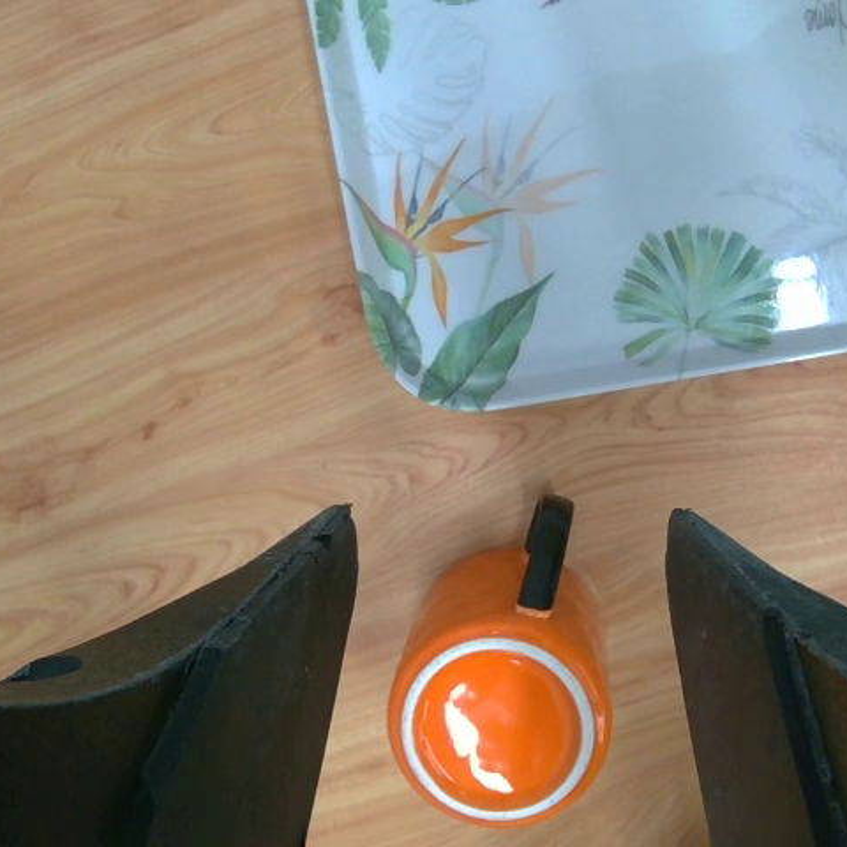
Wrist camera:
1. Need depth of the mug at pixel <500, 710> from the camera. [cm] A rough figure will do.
27 cm
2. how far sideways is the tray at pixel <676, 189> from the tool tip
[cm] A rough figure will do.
7 cm to the right
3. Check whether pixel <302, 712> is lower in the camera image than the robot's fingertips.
yes
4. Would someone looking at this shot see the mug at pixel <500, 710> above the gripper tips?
no
